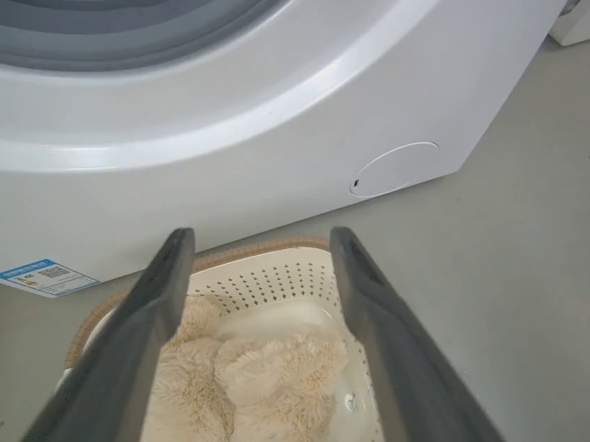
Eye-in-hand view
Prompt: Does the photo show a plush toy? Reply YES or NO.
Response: YES

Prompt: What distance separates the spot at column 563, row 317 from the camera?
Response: about 43.6 cm

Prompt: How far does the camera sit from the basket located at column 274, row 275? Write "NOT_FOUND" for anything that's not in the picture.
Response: about 37.3 cm

